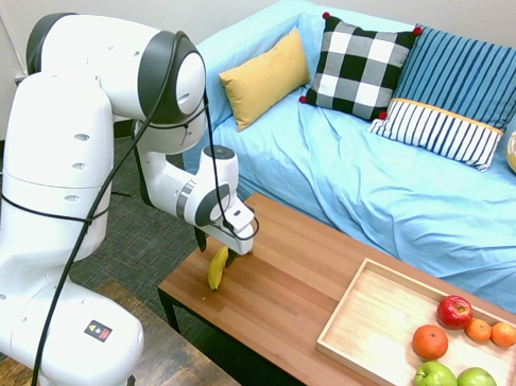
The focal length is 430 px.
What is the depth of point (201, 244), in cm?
114.1
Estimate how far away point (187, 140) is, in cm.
66.8
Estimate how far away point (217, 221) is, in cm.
88.4
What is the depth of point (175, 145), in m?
0.68
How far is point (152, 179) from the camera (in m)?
0.85
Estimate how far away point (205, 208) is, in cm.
85.1
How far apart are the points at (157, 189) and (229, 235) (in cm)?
23.3
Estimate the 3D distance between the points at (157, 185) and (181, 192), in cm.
5.0
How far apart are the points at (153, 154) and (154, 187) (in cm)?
11.9
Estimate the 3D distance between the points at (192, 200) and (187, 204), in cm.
1.3
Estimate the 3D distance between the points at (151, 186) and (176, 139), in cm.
22.4
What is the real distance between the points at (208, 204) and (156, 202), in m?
0.12
